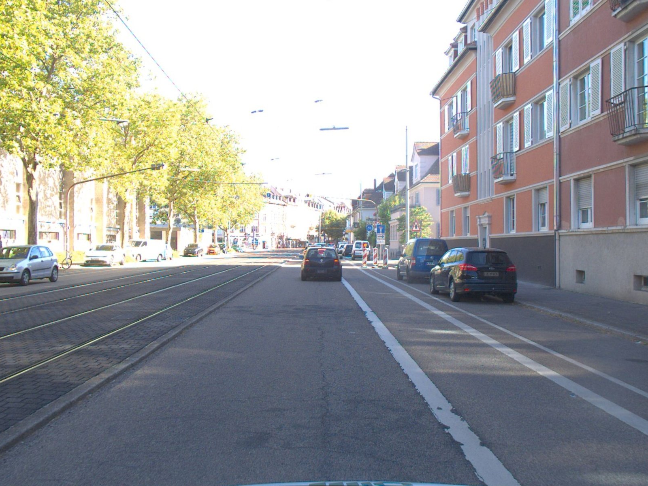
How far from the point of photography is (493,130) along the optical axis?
30325 millimetres

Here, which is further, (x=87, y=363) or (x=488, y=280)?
(x=488, y=280)

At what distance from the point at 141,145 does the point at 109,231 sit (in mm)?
12620

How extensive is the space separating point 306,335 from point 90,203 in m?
52.9

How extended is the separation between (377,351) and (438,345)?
1.25 m

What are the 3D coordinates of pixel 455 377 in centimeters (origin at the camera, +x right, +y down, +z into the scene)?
(156, 152, 776)

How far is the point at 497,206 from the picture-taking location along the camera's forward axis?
29.7 metres

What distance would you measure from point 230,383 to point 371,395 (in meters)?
1.58

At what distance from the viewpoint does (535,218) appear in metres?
24.6

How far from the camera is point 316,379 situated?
7464mm

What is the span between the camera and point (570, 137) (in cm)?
2118

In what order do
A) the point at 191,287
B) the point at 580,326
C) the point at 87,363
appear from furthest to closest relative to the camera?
the point at 191,287 → the point at 580,326 → the point at 87,363

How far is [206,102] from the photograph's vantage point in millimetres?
64642

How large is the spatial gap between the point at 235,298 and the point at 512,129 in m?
16.0

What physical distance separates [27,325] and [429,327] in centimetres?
728

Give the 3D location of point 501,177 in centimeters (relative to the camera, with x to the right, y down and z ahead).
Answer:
(789, -279, 2895)

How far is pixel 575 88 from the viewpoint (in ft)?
68.4

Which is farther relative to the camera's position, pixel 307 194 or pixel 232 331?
pixel 307 194

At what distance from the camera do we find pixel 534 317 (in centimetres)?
1466

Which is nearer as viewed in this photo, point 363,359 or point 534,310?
point 363,359

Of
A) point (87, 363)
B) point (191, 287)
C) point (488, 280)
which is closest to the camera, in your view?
point (87, 363)

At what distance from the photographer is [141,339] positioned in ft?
31.8

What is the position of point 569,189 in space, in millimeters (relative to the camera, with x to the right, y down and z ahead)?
(8008, -1663, 21290)
